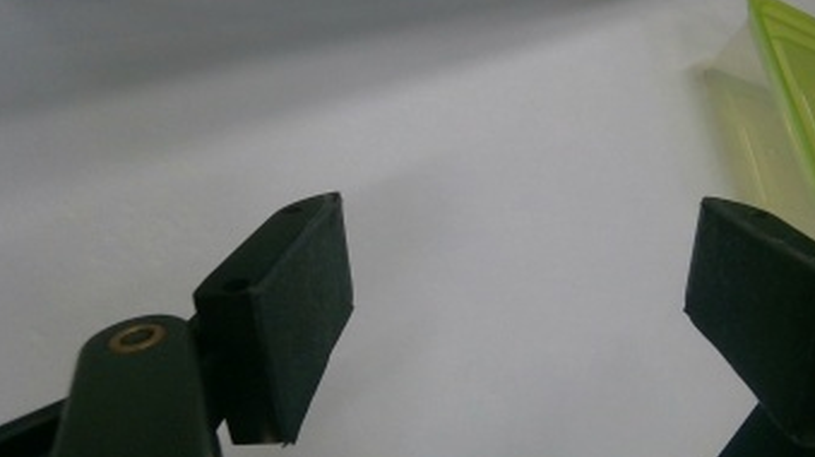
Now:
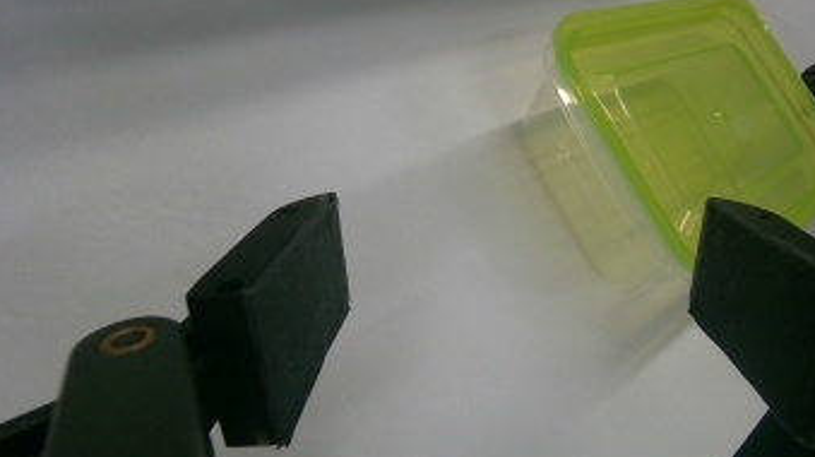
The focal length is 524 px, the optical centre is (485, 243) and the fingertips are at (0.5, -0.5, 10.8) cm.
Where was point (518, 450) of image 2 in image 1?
[518, 449]
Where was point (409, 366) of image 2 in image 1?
[415, 364]
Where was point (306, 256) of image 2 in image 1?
[311, 255]
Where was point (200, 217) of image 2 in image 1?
[208, 226]
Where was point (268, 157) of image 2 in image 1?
[275, 168]
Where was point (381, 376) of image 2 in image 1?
[387, 374]
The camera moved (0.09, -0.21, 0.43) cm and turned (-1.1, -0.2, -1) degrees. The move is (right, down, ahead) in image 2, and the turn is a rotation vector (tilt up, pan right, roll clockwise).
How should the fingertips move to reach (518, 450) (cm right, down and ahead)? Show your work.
In image 1: (518, 449)
Lens distortion: small
Corrected for the turn = (518, 449) rotated by (1.1, 0.2, 1) degrees = (516, 438)
Disparity in y = 438 - 450 = -12 px
Pixels from centre = 438 - 243 = 195 px
Depth = (focal length * move down - pixels from centre * move ahead) / disparity = (524 * (-0.21) - 195 * 0.43) / (-12) = (-110.04 - 83.85) / (-12) = -193.89 / (-12) = 16.2 cm
Right of the camera = (x - centre x) * depth / focal length = (518 - 485) * 16.2 / 524 = 1.0 cm
Down from the camera = (y - centre y) * depth / focal length = (450 - 243) * 16.2 / 524 = 6.4 cm
Offset = (right, down, depth) - fingertips = (1.0, 6.4, 16.2) - (0.5, -0.5, 10.8) = (0.5, 6.9, 5.4) cm
Between the fingers? no
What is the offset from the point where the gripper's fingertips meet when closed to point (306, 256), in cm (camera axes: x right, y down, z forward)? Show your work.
In image 1: (311, 255)
Lens distortion: small
Corrected for the turn = (311, 255) rotated by (1.1, 0.2, 1) degrees = (313, 242)
Disparity in y = 242 - 256 = -14 px
Pixels from centre = 242 - 243 = -1 px
Depth = (focal length * move down - pixels from centre * move ahead) / disparity = (524 * (-0.21) - (-1) * 0.43) / (-14) = (-110.04 - (-0.43)) / (-14) = -109.61 / (-14) = 7.8 cm
Right of the camera = (x - centre x) * depth / focal length = (306 - 485) * 7.8 / 524 = -2.7 cm
Down from the camera = (y - centre y) * depth / focal length = (256 - 243) * 7.8 / 524 = 0.2 cm
Offset = (right, down, depth) - fingertips = (-2.7, 0.2, 7.8) - (0.5, -0.5, 10.8) = (-3.2, 0.7, -3.0) cm
Between the fingers? maybe
